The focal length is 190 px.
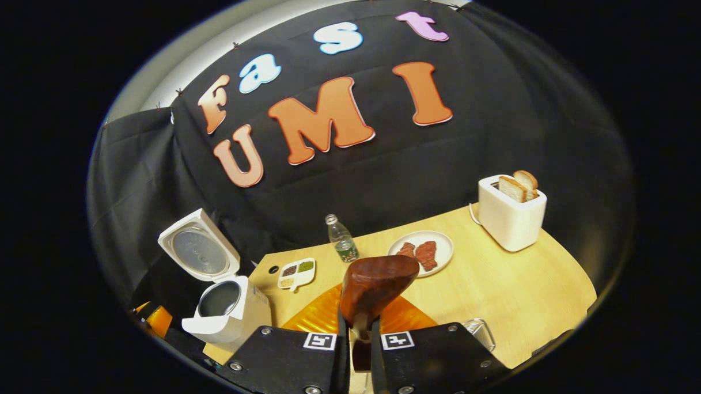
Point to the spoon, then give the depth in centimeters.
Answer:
(378, 287), 6.9 centimeters

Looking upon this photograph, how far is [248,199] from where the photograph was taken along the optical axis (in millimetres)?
828

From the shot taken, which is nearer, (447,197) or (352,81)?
(352,81)

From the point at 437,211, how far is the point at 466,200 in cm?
13.9

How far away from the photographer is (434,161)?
2.050 feet

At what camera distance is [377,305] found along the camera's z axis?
7.5 cm

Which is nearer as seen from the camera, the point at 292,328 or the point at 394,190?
the point at 292,328

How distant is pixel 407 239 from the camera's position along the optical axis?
1.869 ft

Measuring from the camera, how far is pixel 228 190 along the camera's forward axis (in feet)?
2.701

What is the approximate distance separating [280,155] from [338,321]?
2.415 ft

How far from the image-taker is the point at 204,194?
777 millimetres

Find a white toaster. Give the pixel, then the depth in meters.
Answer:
(510, 218), 0.304 meters

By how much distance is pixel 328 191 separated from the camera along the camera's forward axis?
0.745 meters

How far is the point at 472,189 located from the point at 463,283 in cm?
46.7

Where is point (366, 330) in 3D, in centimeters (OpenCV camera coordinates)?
(0.9, 9.3, 8.6)

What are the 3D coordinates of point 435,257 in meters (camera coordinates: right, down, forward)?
(0.239, 0.192, 0.455)

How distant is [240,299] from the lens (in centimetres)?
33.5

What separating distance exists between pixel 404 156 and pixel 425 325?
636 millimetres

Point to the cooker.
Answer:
(228, 313)

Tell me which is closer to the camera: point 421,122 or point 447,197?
point 421,122
